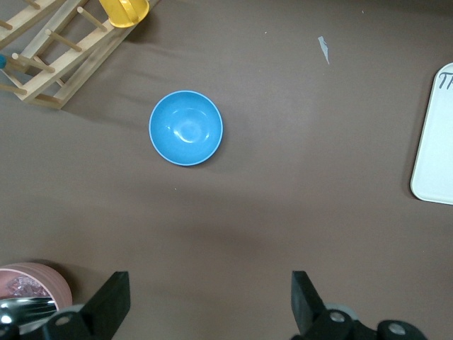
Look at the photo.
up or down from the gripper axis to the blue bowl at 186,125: up
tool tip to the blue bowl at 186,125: 41 centimetres
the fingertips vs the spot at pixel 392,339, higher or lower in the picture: higher
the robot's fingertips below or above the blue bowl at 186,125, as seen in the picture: below
